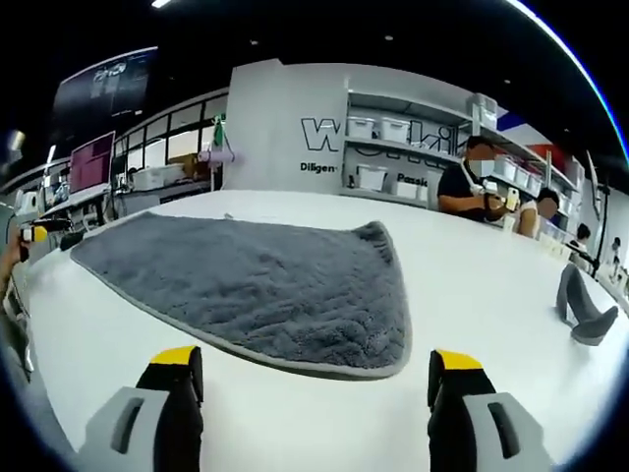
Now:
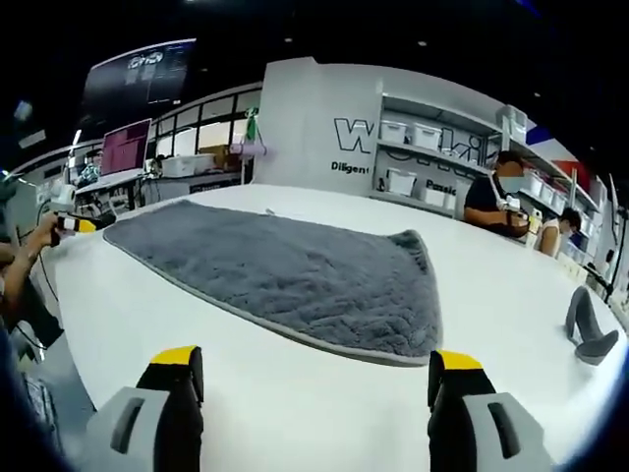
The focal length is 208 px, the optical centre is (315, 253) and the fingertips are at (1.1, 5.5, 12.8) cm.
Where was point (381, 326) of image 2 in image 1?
[330, 333]
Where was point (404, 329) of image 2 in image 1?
[358, 335]
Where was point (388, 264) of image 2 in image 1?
[349, 260]
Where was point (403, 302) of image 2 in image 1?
[361, 302]
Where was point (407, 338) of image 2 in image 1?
[362, 346]
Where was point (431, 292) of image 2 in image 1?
[396, 288]
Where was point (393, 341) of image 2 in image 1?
[344, 351]
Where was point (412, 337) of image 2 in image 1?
[369, 344]
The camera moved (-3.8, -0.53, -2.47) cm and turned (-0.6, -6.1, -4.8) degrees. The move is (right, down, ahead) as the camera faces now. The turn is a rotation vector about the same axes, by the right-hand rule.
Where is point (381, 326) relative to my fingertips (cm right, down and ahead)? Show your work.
Match in image 1: (330, 333)
Lens distortion: too large to triangulate
Depth ≈ 17.6 cm
Right of the camera ≈ 6.1 cm
Down from the camera ≈ 6.8 cm
Offset = (right, down, depth) − fingertips = (6.1, 6.8, 17.6) − (1.1, 5.5, 12.8) = (5.0, 1.3, 4.8) cm
If I closed now, would that point be between the fingertips? no
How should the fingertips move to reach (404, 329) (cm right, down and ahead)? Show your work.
Match in image 1: (358, 335)
Lens distortion: too large to triangulate
Depth ≈ 17.2 cm
Right of the camera ≈ 8.2 cm
Down from the camera ≈ 7.1 cm
Offset = (right, down, depth) − fingertips = (8.2, 7.1, 17.2) − (1.1, 5.5, 12.8) = (7.1, 1.6, 4.4) cm
If I closed now, would that point be between the fingertips? no
